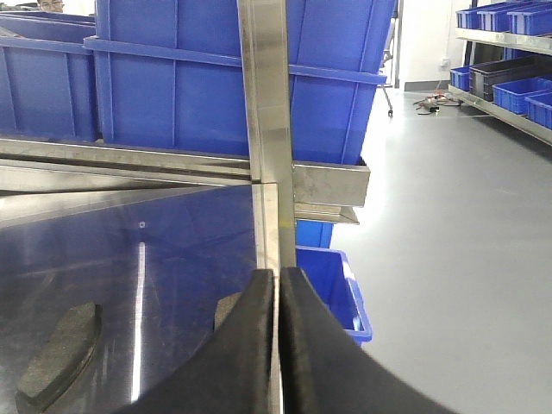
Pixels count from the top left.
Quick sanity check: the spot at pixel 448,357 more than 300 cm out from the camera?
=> no
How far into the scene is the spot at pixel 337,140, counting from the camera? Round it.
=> That's 71 cm.
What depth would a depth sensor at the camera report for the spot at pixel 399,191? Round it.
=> Approximately 256 cm.
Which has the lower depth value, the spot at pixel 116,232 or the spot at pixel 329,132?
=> It looks like the spot at pixel 116,232 is nearer.
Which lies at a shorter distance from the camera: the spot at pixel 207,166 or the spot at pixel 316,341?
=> It looks like the spot at pixel 316,341 is nearer.
